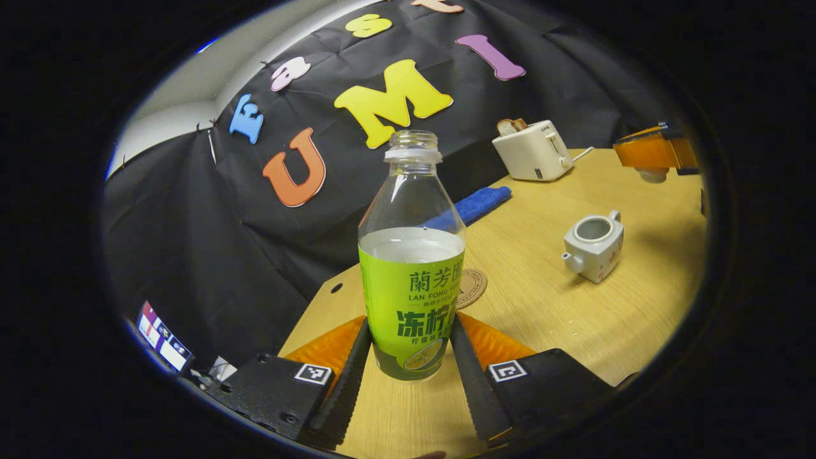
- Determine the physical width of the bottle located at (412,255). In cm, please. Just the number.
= 5.5
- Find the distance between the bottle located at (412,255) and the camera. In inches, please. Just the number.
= 3.7
